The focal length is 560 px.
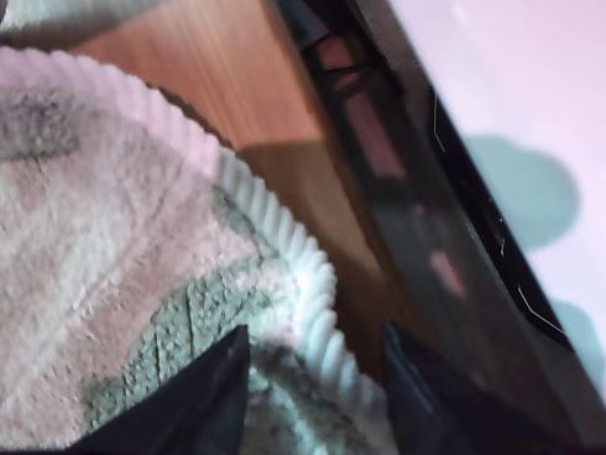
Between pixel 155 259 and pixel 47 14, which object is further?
pixel 47 14

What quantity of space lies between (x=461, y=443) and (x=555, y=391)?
0.849m

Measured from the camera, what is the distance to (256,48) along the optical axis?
171mm

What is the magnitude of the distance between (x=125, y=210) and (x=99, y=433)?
0.328ft

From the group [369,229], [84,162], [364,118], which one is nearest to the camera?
[369,229]

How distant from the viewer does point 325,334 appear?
5.52 inches

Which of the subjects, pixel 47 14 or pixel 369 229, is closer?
pixel 369 229

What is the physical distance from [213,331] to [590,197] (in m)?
0.107

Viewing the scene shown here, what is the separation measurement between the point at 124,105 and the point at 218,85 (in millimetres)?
30

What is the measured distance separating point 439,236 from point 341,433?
77.4 cm

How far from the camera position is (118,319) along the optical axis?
0.584 ft

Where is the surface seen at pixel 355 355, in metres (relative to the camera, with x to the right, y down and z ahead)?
(0.015, 0.036, 0.157)

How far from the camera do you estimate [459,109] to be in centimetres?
14.9

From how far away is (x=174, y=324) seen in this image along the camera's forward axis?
6.76 inches

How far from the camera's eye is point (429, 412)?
0.314 ft

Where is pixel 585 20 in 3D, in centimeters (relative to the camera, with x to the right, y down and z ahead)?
(6.7, -4.9, 13.3)

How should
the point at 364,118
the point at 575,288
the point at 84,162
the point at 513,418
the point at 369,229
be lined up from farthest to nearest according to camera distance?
1. the point at 364,118
2. the point at 84,162
3. the point at 369,229
4. the point at 575,288
5. the point at 513,418

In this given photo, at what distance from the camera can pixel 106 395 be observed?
7.03 inches

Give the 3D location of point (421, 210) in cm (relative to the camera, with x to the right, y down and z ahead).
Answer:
(18.8, -2.7, 89.1)

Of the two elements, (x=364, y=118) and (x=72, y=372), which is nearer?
(x=72, y=372)

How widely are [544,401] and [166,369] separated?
0.806 meters

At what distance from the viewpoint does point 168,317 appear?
173mm

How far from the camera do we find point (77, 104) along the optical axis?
6.41 inches
